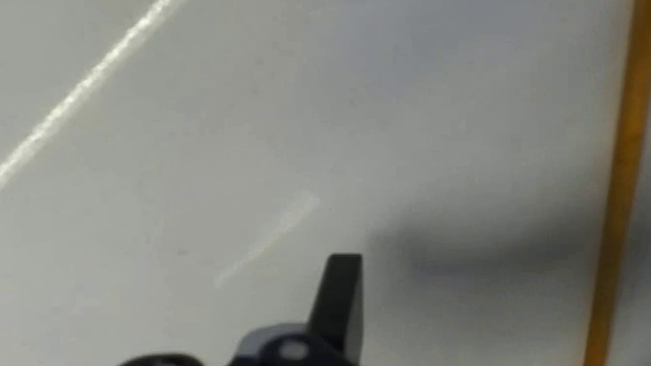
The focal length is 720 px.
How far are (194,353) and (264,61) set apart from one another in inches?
3.60

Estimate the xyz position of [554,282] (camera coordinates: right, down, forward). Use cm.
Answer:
(6.2, 2.7, 18.7)

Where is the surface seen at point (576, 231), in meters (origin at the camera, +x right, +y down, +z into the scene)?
(0.064, 0.012, 0.177)

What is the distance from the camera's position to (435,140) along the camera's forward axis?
0.164 metres

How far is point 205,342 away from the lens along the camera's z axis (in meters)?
0.202

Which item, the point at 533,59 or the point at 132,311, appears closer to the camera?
the point at 533,59

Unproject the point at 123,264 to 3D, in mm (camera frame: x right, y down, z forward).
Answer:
(-50, 21, 187)

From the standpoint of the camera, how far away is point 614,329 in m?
0.196

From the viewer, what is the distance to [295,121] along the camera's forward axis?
6.41 inches

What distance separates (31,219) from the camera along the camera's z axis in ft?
0.591

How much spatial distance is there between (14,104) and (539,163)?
0.117 metres

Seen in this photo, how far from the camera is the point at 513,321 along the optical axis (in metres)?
0.195

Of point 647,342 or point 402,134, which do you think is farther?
point 647,342

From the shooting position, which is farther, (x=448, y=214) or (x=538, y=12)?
(x=448, y=214)

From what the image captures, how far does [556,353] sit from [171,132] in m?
0.124

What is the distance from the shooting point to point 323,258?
0.605ft

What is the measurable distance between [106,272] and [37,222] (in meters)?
0.021

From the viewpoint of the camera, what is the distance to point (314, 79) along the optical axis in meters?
0.157

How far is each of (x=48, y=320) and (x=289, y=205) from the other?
7.5cm

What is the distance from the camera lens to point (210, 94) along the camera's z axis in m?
0.160

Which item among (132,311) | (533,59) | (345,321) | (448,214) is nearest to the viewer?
(345,321)

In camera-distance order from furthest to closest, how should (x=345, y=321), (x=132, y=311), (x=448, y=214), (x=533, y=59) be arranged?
(x=132, y=311), (x=448, y=214), (x=533, y=59), (x=345, y=321)
